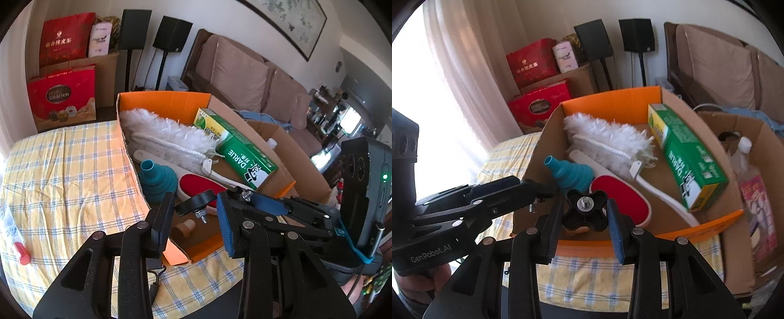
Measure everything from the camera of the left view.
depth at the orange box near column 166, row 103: 0.302 m.
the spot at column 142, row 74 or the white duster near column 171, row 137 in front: The white duster near column 171, row 137.
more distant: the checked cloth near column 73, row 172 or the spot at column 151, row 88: The spot at column 151, row 88.
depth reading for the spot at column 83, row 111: 0.464 m.
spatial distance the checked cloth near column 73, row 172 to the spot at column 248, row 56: 1.075 m.
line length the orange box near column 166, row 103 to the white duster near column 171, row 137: 0.096 m.
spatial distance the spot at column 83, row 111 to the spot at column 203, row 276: 0.652 m.
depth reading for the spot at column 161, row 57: 0.778 m.
